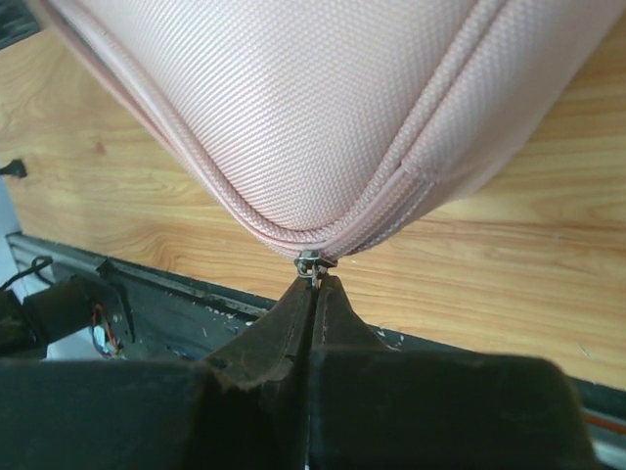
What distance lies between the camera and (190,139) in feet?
0.453

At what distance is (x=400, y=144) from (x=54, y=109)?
453mm

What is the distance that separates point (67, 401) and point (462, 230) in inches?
7.09

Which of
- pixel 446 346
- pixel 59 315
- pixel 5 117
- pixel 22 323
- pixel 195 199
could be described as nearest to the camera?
pixel 446 346

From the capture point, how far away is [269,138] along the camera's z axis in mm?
119

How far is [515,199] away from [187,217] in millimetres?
250

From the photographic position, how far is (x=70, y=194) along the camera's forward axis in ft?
1.578

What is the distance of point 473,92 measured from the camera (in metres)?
0.091

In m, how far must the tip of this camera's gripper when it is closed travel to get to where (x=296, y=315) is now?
0.048

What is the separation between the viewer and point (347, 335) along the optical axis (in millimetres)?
89

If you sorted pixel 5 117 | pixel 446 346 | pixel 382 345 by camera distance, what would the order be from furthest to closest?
pixel 5 117
pixel 446 346
pixel 382 345

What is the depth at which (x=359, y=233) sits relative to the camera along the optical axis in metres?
0.121

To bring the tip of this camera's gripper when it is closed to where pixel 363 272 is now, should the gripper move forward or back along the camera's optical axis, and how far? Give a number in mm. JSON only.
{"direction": "forward", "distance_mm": 87}

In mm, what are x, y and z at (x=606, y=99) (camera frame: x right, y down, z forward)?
(101, -47, 139)

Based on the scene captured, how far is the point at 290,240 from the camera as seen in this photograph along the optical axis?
133 mm

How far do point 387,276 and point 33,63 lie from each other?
0.433 m

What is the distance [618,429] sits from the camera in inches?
6.89

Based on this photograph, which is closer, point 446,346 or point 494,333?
point 494,333

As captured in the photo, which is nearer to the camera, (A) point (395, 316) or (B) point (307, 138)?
(B) point (307, 138)

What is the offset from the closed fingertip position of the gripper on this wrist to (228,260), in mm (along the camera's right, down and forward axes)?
(-64, 2, 170)

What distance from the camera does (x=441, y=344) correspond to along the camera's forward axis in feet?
0.714

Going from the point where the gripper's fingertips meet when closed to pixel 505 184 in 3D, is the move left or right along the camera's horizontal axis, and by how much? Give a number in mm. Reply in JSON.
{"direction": "right", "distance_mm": 80}

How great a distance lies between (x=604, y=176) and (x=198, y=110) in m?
0.143

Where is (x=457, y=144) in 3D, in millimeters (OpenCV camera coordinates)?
(35, -22, 100)

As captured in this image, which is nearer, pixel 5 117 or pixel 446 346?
pixel 446 346

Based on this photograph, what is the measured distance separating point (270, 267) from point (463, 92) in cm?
21.4

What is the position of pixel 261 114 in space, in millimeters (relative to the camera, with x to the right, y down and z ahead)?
(-14, -34, 117)
